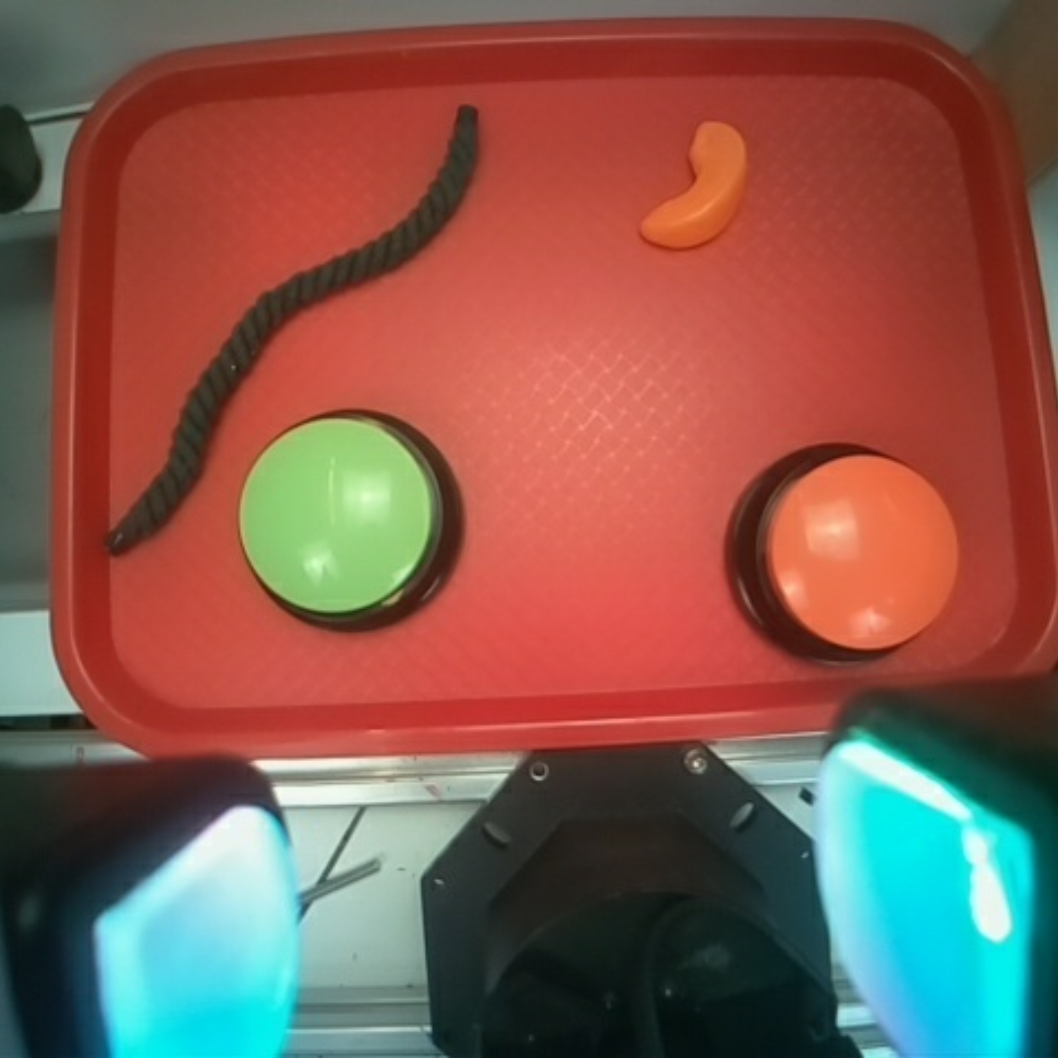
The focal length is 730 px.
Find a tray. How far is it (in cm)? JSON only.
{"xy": [558, 662], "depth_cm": 29.7}
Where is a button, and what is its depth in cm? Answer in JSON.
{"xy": [340, 516], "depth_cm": 26.5}
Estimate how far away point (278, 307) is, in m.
0.300
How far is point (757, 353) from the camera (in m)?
0.307
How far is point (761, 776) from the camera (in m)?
0.300
